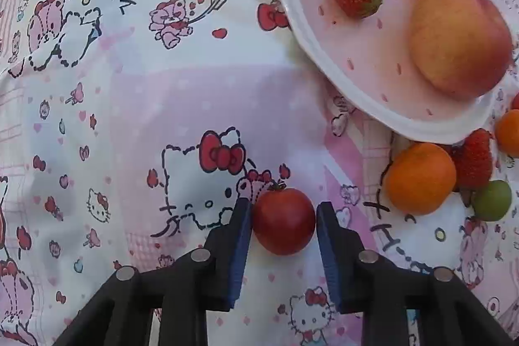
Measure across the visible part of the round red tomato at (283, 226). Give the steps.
Actual size ≈ 3.3 cm
Edge pixels: (283, 188), (283, 255)
Size in the image = 255 − 188 = 67 px
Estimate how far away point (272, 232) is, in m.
0.111
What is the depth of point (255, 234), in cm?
11.9
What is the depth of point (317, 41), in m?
0.132
